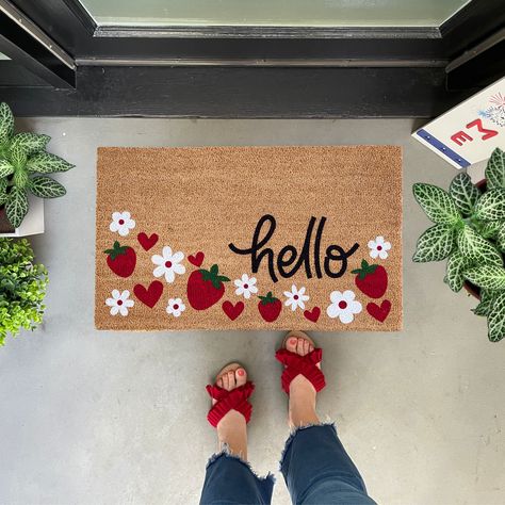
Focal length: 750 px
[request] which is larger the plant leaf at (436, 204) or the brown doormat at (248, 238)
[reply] the brown doormat
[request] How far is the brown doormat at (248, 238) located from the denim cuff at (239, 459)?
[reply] 0.53 m
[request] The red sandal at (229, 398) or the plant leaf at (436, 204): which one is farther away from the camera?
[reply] the red sandal
